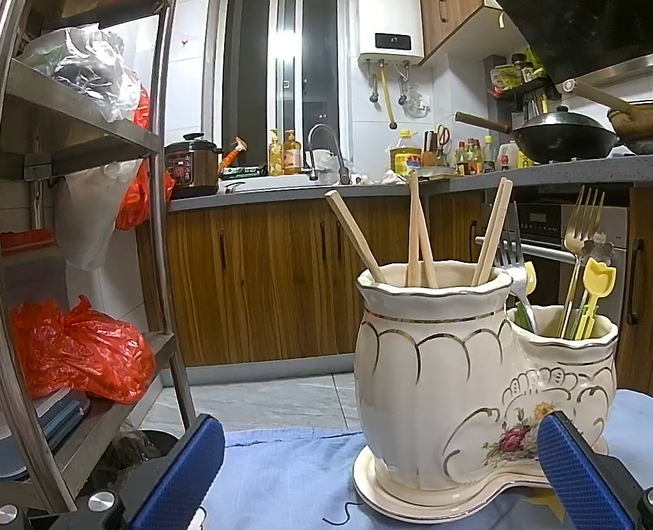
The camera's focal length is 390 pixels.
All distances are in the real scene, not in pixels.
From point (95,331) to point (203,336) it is 1.04 meters.
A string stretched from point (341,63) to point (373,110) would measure 0.40 meters.
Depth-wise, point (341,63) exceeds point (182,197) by 0.55 meters.
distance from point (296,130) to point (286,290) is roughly 1.04 meters
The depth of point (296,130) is 2.14 meters.
